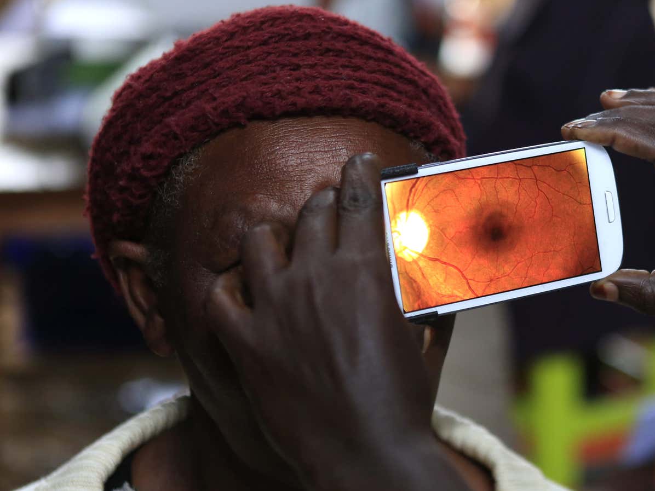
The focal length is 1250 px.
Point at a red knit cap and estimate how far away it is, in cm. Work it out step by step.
Location: (246, 93)
Edges: (91, 151), (414, 59)
Size in the image = sqrt((414 - 91)^2 + (151 - 59)^2) = 336 px
Actual size ≈ 19.7 cm
Depth = focal length * actual size / size in the image = 1250 * 19.7 / 336 = 73.3 cm
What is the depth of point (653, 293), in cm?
67.8
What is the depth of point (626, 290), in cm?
68.3
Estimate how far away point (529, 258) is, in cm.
71.0
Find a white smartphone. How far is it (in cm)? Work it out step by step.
Location: (500, 225)
Edges: (388, 250), (616, 202)
Size in the image = sqrt((616 - 388)^2 + (250 - 202)^2) = 233 px
Actual size ≈ 13.1 cm
Depth = focal length * actual size / size in the image = 1250 * 13.1 / 233 = 70.3 cm
